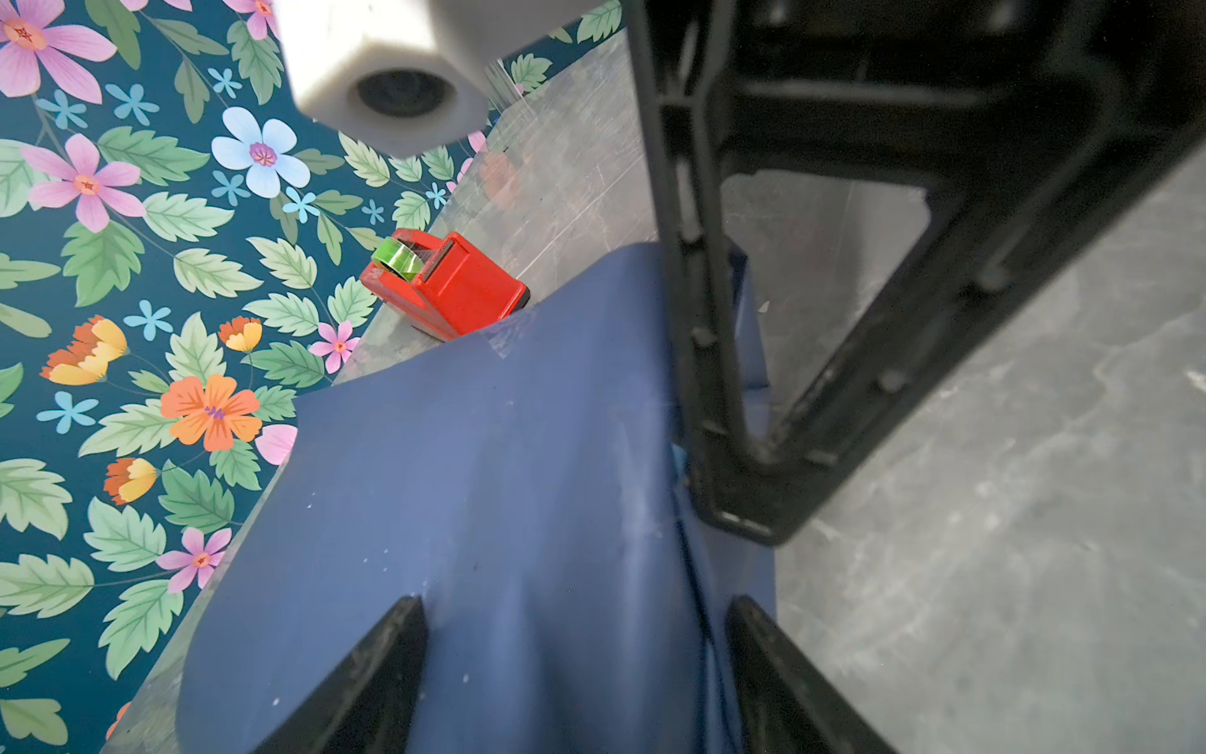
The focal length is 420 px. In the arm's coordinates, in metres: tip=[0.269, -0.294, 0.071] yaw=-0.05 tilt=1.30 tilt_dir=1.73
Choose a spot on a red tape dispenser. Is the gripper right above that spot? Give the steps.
Red tape dispenser: at (454, 296)
Spot straight below the gripper: (574, 624)
Gap right in the image ~ -0.100 m
Gap up in the image ~ 0.202 m
Image right, in the arm's axes = (cos(yaw), sin(yaw)) = (cos(-0.05), sin(-0.05)) = (0.999, -0.050)
Image up, in the arm's axes = (-sin(yaw), cos(yaw)) = (0.050, 0.999)
Move = gap right * image right + gap up * image up = -0.100 * (0.999, -0.050) + 0.202 * (0.050, 0.999) = (-0.090, 0.207) m
Target = tip + move = (0.269, -0.294) + (-0.090, 0.207) = (0.179, -0.087) m
Length of the move = sqrt((-0.090)**2 + 0.207**2) = 0.226 m
Lined up (within 0.02 m)? 0.226 >= 0.02, so no
